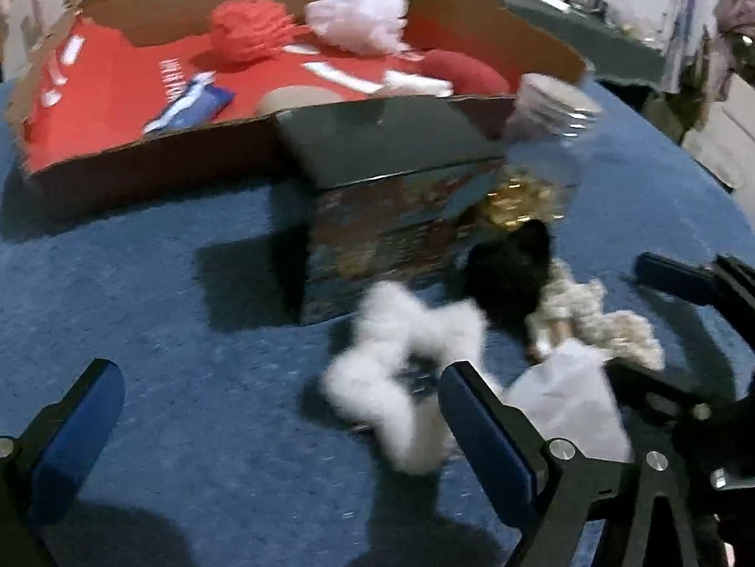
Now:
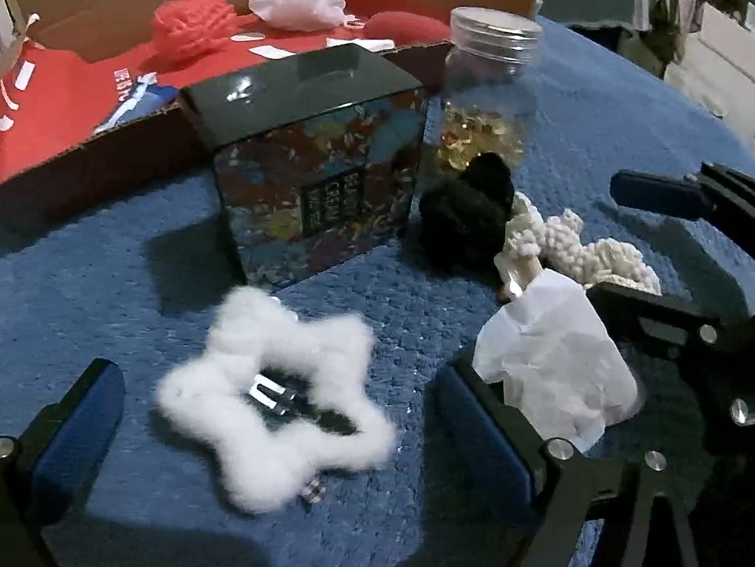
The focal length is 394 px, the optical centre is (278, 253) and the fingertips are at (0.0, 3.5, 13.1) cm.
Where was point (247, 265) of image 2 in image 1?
[309, 296]
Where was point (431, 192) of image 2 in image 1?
[481, 248]
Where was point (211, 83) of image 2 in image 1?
[299, 111]
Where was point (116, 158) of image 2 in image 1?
[170, 157]
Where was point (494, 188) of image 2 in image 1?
[536, 252]
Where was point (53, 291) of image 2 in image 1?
[93, 285]
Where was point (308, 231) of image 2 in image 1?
[371, 271]
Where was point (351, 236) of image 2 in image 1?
[404, 279]
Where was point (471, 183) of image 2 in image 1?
[519, 245]
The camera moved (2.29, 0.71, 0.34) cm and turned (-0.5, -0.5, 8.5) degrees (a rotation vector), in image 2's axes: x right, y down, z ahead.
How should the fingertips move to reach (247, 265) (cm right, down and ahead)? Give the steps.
Same point in image 1: (309, 296)
Lens distortion: small
Without the rotation = (309, 296) rotated by (0.5, 0.5, -8.5) degrees = (318, 287)
Parallax in x = 318 − 247 = 71 px
Pixels from centre = 318 − 278 = 40 px
Depth = (focal length × move right − pixels from centre × move ahead) ÷ parallax = (394 × 2.29 − 40 × 0.34) ÷ 71 = (902.26 − 13.6) ÷ 71 = 888.66 ÷ 71 = 12.5 cm
Right of the camera = (x − centre x) × depth ÷ focal length = (247 − 278) × 12.5 ÷ 394 = -1.0 cm
Down from the camera = (y − centre y) × depth ÷ focal length = (265 − 253) × 12.5 ÷ 394 = 0.4 cm
Offset = (right, down, depth) − fingertips = (-1.0, 0.4, 12.5) − (0.0, 3.5, 13.1) = (-1.0, -3.1, -0.6) cm
Between the fingers? no
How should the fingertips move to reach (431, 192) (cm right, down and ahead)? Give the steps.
Same point in image 1: (481, 248)
Lens distortion: too large to triangulate
Estimated depth ≈ 13.3 cm
Right of the camera ≈ 5.5 cm
Down from the camera ≈ -2.2 cm
Offset = (right, down, depth) − fingertips = (5.5, -2.2, 13.3) − (0.0, 3.5, 13.1) = (5.5, -5.7, 0.2) cm
Between the fingers? no
